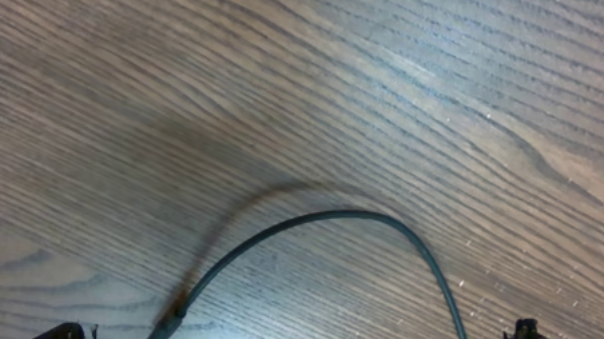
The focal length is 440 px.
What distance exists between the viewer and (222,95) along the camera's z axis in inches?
8.10

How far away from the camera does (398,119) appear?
209 mm

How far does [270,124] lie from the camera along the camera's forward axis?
209 millimetres

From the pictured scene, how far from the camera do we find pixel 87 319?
0.227 m

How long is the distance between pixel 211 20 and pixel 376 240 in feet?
0.432

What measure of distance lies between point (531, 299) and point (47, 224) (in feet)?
0.839

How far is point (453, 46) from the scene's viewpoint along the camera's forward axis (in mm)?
203

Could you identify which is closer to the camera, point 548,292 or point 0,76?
point 0,76

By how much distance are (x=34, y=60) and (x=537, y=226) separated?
0.845 feet

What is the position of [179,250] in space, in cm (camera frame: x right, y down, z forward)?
(-6.2, 4.1, 22.0)

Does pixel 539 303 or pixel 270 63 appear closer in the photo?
pixel 270 63

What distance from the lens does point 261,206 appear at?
0.709 feet

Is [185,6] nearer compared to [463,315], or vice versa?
[185,6]

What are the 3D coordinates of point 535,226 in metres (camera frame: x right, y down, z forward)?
(0.120, 0.029, 0.220)

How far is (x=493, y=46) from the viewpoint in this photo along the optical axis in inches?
8.00

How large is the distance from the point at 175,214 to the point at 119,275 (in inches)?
1.81

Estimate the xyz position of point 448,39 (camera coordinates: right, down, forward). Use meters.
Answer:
(0.067, -0.060, 0.202)

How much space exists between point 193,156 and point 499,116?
149 millimetres

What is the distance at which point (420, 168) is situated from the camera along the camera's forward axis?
214 millimetres

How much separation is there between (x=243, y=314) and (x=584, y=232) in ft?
0.602

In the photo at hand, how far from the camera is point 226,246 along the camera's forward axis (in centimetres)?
22.0
